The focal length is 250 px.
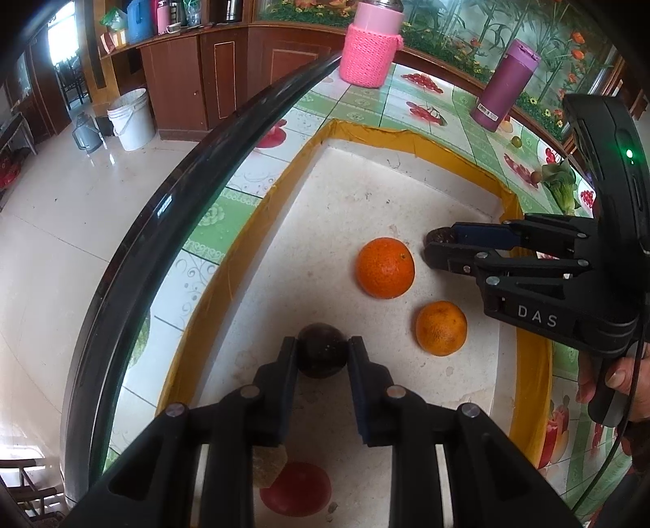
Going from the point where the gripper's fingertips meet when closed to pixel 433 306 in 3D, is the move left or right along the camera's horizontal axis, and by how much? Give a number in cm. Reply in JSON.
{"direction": "right", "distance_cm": 6.4}

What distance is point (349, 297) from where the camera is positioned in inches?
5.75

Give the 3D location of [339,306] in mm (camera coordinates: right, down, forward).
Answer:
(10, 15, 143)

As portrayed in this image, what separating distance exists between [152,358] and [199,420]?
74 millimetres

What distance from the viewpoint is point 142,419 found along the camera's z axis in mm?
96

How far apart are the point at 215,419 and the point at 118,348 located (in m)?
0.095

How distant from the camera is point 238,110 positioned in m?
0.229

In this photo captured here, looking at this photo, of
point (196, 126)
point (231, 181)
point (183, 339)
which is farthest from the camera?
point (196, 126)

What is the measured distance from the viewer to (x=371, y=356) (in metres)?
0.133

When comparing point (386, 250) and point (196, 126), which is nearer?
point (386, 250)

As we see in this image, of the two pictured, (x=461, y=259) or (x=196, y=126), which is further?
(x=196, y=126)

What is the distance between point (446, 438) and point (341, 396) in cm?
6.9

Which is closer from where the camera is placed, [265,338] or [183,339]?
[183,339]

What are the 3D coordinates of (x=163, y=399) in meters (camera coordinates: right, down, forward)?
(-0.062, 0.047, 0.075)

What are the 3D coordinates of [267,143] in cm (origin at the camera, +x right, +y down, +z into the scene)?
(-4.7, -12.0, 19.3)

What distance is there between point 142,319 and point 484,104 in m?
0.568

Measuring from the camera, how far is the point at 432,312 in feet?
0.419

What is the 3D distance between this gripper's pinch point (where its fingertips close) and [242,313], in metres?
0.046

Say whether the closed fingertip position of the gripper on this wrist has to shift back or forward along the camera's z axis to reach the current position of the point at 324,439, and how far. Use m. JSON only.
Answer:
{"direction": "back", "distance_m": 0.020}

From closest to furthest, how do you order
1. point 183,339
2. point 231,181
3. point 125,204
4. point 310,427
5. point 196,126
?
point 183,339
point 310,427
point 231,181
point 125,204
point 196,126

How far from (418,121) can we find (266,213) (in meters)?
0.275

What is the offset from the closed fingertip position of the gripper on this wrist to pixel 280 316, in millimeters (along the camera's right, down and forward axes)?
(-22, -15, 4)

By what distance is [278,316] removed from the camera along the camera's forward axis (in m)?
0.134

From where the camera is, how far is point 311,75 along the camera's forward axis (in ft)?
0.898

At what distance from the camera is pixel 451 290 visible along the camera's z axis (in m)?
0.160

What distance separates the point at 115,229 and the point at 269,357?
127.7 cm

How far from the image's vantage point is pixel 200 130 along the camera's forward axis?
1120mm
